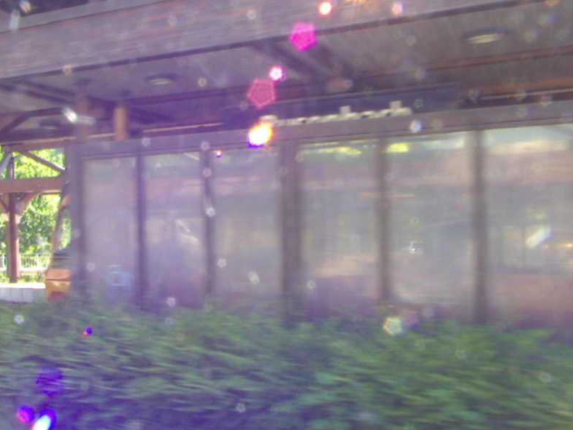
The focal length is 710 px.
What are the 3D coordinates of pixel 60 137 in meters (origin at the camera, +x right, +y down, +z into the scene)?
(-2.95, -0.98, 9.03)

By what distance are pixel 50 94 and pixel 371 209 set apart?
3101mm

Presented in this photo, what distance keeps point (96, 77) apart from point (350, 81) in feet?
7.23

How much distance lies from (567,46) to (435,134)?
5.11 ft

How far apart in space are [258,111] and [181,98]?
1105 millimetres

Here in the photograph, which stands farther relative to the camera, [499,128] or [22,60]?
[22,60]

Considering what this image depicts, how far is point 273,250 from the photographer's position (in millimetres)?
5254

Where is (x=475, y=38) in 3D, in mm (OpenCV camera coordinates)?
(1219, -1130, 5137)

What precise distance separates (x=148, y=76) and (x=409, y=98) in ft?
7.08

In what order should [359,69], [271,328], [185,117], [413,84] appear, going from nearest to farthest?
[271,328], [359,69], [413,84], [185,117]

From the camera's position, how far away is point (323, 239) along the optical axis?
5.14 meters

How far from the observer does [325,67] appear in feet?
20.6

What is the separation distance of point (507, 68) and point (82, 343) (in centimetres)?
431

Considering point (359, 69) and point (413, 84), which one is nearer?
point (359, 69)

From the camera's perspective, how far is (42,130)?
29.2ft

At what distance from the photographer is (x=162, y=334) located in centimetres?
476

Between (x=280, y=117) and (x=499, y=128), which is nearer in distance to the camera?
(x=499, y=128)

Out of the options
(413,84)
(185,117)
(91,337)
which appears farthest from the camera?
(185,117)

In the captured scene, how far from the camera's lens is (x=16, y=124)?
771 centimetres

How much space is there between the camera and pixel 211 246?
5.36m

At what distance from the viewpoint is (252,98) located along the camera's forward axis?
23.8ft

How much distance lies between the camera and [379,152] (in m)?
4.95

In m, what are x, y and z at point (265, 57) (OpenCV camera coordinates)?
(-0.17, -1.16, 5.62)
